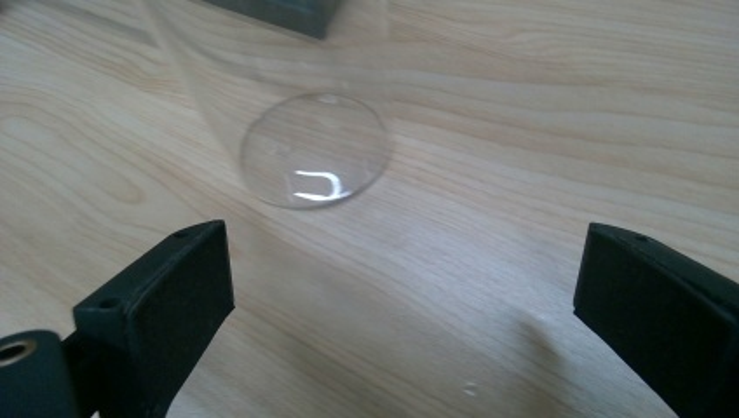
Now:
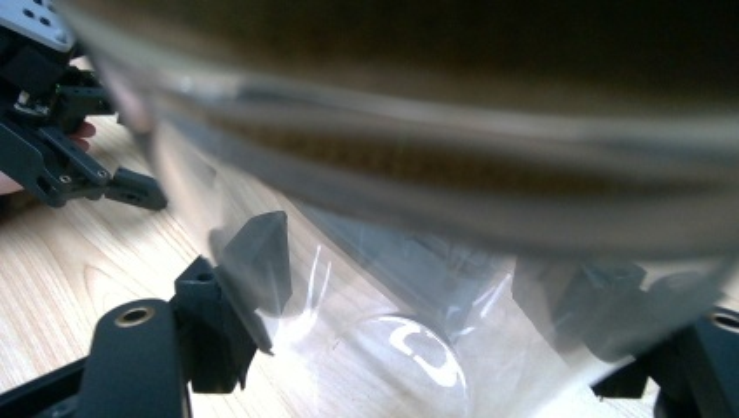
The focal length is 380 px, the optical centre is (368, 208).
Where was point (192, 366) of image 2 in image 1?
on the gripper
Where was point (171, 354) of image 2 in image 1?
on the gripper
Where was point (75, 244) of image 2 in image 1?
out of view
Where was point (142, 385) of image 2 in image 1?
on the gripper
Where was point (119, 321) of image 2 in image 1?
on the gripper
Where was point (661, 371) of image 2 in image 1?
on the gripper
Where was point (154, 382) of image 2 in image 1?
on the gripper
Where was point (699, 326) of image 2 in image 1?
on the gripper
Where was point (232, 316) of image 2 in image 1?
on the gripper
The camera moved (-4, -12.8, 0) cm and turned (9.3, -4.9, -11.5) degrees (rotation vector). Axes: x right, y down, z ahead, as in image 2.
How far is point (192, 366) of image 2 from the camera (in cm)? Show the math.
Match in image 1: it moves with the camera, so can't triangulate
Depth by eye ≈ 7.2 cm
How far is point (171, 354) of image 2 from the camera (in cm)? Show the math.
Match in image 1: it moves with the camera, so can't triangulate
Depth by eye ≈ 5.7 cm
